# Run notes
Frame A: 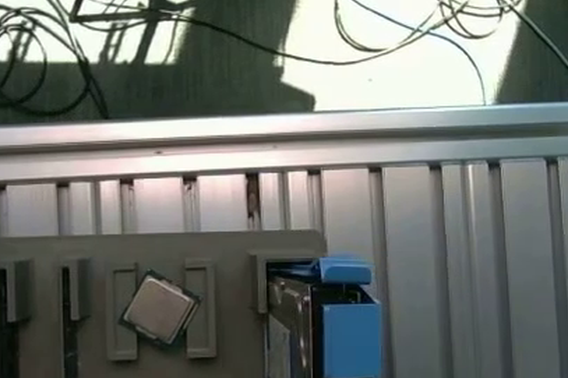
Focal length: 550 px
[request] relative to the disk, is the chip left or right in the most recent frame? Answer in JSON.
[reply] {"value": "left"}
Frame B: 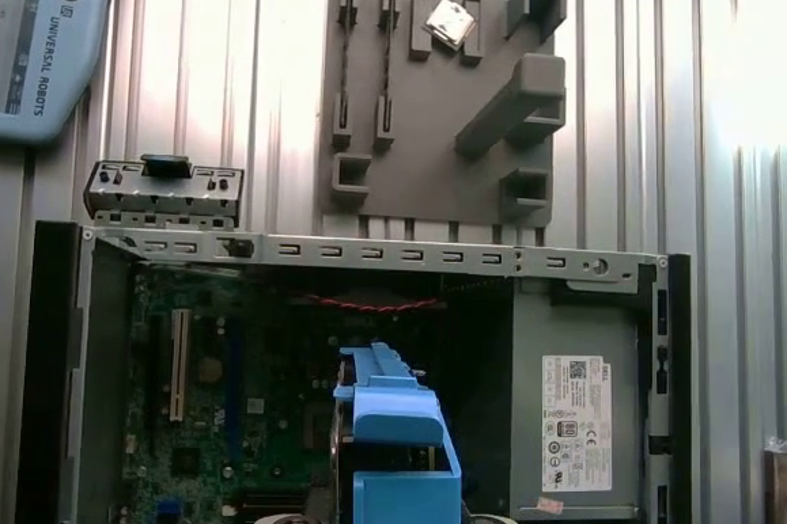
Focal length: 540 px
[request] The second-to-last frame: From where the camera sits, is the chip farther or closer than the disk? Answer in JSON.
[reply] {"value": "farther"}
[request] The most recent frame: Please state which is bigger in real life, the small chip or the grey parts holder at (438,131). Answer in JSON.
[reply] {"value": "grey parts holder"}
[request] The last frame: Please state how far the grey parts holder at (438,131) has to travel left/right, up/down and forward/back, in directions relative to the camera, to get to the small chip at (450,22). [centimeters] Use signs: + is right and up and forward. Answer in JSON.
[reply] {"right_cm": 1.0, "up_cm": 9.5, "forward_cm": -0.6}
